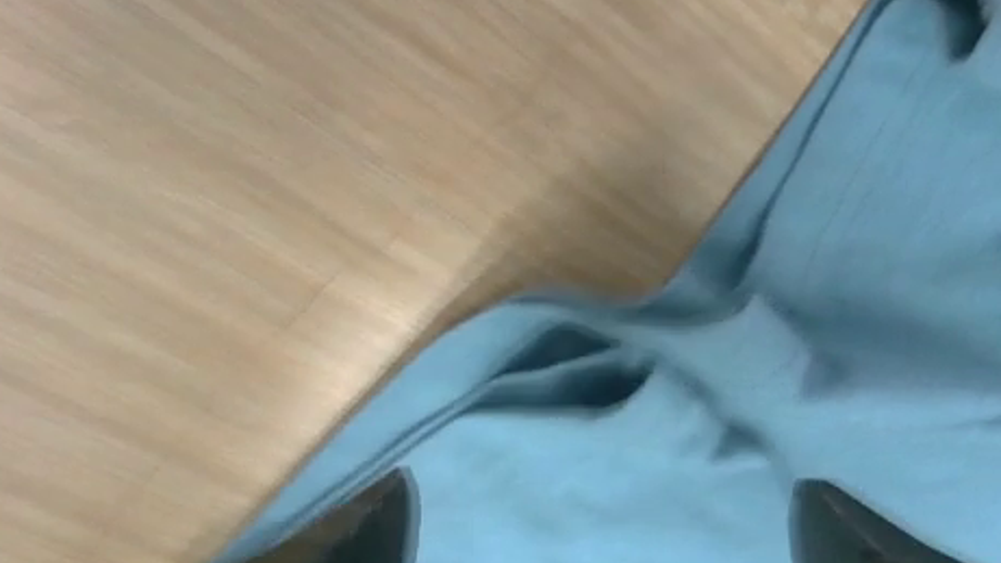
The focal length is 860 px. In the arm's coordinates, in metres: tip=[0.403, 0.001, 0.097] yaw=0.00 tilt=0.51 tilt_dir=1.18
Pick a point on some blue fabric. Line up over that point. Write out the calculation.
Blue fabric: at (963, 307)
Where the gripper would land: (548, 339)
Gap right in the picture ≈ 0.119 m
Gap up in the picture ≈ 0.001 m
Picture right, in the arm's axes = (cos(yaw), sin(yaw)) = (cos(0.00), sin(0.00)) = (1.000, 0.000)
Picture up, in the arm's axes = (-sin(yaw), cos(yaw)) = (0.000, 1.000)
Move = gap right × picture right + gap up × picture up = 0.119 × (1.000, 0.000) + 0.001 × (0.000, 1.000) = (0.119, 0.001) m
New position = tip + move = (0.403, 0.001) + (0.119, 0.001) = (0.522, 0.002) m
Length of the move = √(0.119² + 0.001²) = 0.119 m
Lined up before the move (within 0.02 m)? 0.119 ≥ 0.02, so no
